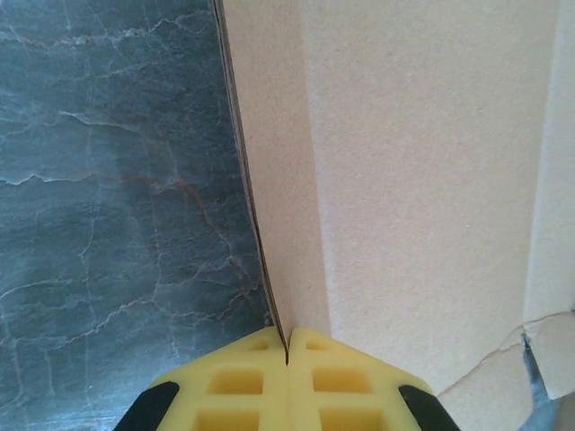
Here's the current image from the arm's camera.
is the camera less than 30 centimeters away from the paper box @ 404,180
yes
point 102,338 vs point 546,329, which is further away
That would be point 546,329.
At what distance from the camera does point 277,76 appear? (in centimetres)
That's 14.4 centimeters.
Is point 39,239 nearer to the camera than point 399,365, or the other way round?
That would be point 39,239.
